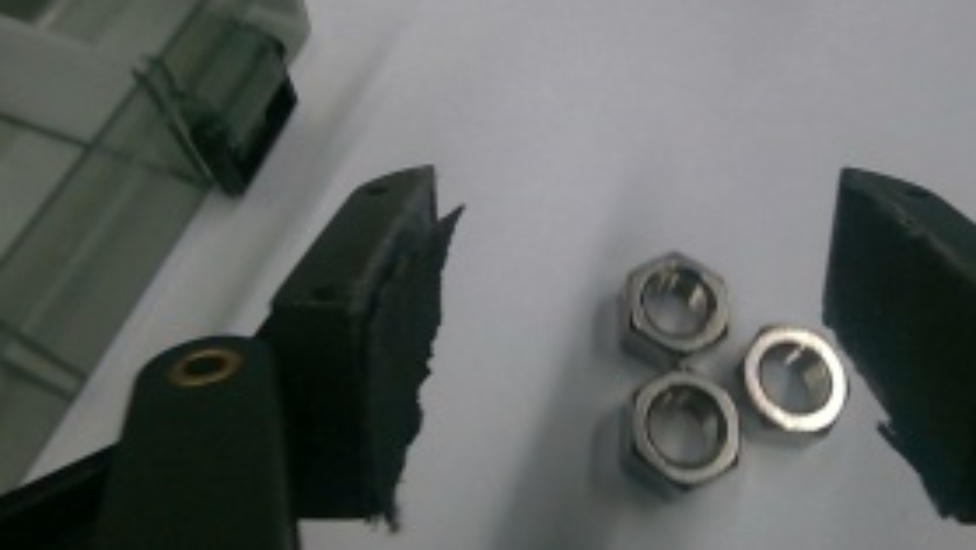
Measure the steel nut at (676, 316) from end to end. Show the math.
Actual span ≈ 2.1 cm
Edges: (676, 253), (676, 359)
Span in pixels = 359 − 253 = 106 px
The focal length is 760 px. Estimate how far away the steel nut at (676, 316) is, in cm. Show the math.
Depth = focal length × actual span / span in pixels = 760 × 2.1 / 106 = 15.1 cm
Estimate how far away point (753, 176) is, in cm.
18.6
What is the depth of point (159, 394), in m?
0.060
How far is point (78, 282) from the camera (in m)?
0.131
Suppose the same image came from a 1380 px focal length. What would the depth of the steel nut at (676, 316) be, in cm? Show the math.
Depth = focal length × actual span / span in pixels = 1380 × 2.1 / 106 = 27.3 cm
